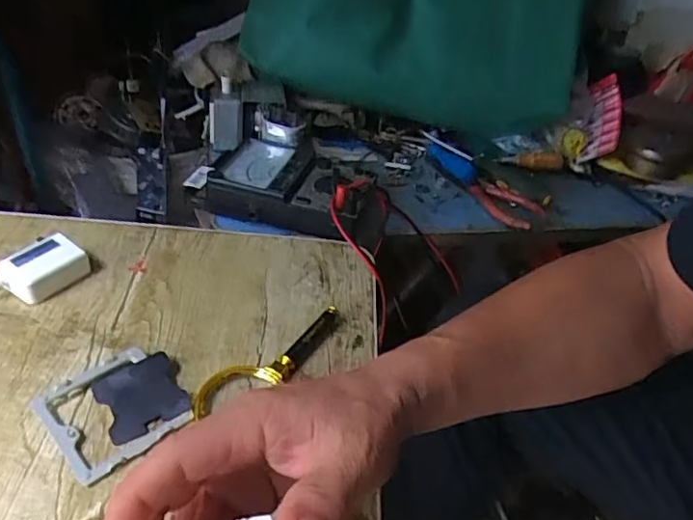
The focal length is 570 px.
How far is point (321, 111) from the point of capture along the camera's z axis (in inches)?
30.67

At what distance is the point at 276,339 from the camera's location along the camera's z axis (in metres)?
0.482

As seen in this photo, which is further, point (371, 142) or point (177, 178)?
point (177, 178)

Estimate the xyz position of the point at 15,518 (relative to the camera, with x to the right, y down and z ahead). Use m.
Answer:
(-0.202, 0.158, 0.343)

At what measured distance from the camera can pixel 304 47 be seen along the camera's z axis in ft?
2.643

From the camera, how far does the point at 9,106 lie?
70.5 cm

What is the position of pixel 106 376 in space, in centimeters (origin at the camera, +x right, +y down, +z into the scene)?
(-18.1, 8.8, 42.6)

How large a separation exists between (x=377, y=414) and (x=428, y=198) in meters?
0.468

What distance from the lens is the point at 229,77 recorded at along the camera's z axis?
2.298 ft

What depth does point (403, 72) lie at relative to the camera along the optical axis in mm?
911

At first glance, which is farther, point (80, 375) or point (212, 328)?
point (212, 328)

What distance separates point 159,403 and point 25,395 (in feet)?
0.326

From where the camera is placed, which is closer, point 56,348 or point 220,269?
point 56,348

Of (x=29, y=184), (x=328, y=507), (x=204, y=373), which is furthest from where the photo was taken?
(x=29, y=184)

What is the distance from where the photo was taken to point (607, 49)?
1003 mm

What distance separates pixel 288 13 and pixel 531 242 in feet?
1.405

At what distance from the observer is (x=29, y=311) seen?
1.570ft

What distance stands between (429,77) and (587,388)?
26.84 inches

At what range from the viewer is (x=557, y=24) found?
0.971m

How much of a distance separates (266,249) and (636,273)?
0.329 m

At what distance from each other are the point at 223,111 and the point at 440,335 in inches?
18.35

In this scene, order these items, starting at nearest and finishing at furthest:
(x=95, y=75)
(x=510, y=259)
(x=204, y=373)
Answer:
(x=204, y=373) < (x=510, y=259) < (x=95, y=75)

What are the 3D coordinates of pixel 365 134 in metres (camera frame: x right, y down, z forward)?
(0.027, -0.176, 0.807)
